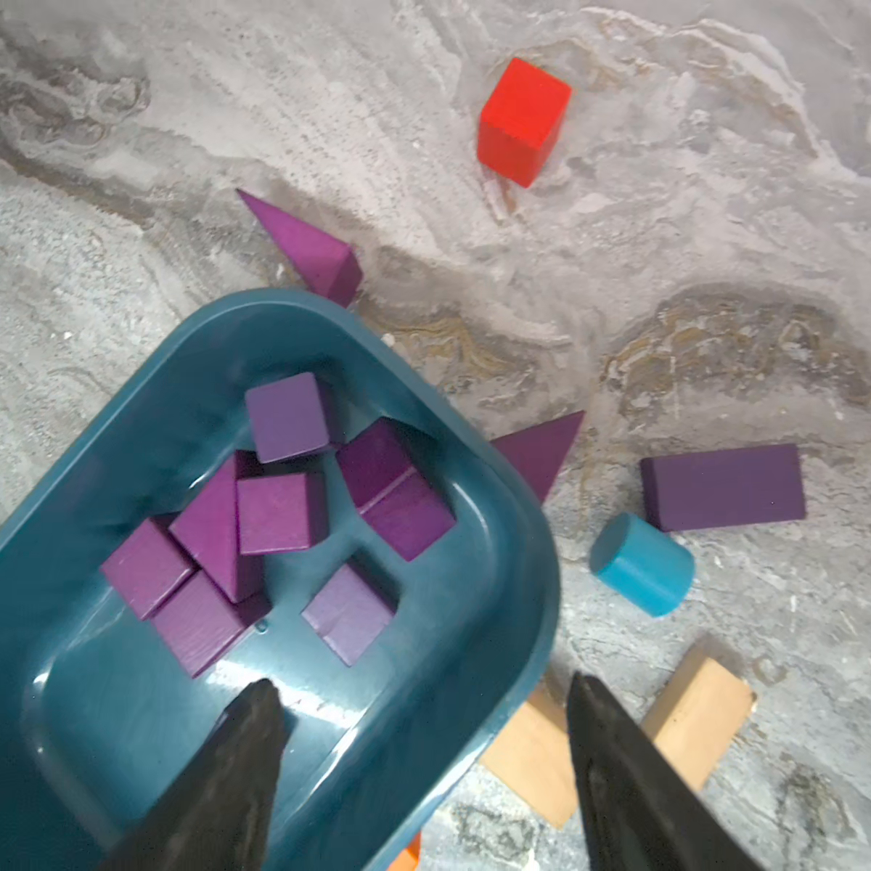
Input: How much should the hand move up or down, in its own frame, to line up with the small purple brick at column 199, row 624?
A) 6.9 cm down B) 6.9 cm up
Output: A
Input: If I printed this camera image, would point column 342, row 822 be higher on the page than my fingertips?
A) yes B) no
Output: B
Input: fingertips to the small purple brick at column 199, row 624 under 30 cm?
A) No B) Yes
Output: B
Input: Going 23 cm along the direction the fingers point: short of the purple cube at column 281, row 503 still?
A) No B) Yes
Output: A
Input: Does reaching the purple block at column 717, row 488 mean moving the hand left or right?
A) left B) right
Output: B
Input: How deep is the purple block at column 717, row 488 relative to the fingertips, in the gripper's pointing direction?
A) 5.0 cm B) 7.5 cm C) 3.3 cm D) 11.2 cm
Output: D
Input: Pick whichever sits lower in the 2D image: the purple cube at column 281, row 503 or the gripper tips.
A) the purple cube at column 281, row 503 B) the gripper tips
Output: B
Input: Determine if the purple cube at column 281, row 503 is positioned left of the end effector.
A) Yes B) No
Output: A
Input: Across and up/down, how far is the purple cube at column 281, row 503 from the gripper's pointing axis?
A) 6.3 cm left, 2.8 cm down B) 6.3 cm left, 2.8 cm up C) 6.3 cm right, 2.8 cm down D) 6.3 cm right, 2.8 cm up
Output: A
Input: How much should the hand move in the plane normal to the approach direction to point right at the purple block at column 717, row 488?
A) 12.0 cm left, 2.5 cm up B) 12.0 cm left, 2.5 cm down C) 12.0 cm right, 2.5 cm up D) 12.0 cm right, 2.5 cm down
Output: D
